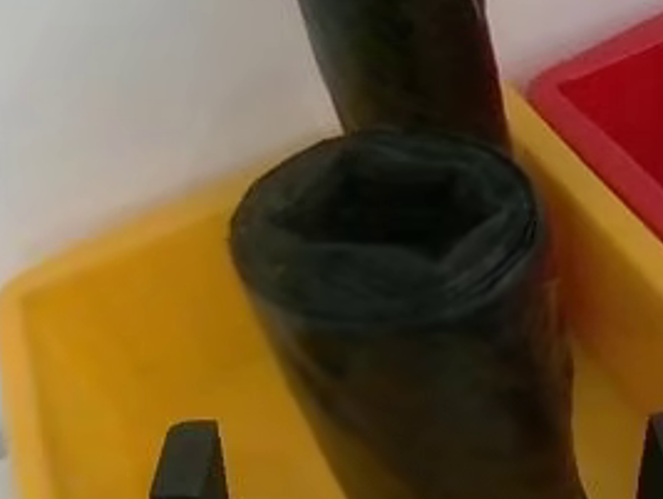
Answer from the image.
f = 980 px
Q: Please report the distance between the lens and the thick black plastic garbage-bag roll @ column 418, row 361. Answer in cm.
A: Maybe 13.6 centimeters.
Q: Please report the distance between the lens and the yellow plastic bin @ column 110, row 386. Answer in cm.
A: Depth: 35.0 centimeters.
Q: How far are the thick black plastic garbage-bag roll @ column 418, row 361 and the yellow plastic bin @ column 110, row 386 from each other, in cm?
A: Around 23.5 centimeters, point to point.
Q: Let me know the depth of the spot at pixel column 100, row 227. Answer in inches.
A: 14.0 inches or so.
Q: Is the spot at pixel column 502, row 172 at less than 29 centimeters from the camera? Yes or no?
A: yes
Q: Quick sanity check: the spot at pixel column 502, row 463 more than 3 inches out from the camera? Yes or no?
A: yes
